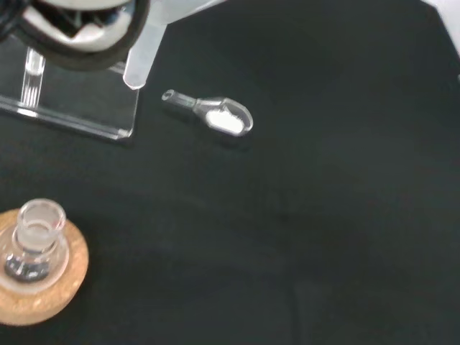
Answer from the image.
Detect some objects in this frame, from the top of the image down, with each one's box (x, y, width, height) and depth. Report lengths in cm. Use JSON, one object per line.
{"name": "clear plastic tray", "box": [0, 37, 139, 103], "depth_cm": 44.3}
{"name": "glass flask", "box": [0, 199, 69, 95], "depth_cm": 28.3}

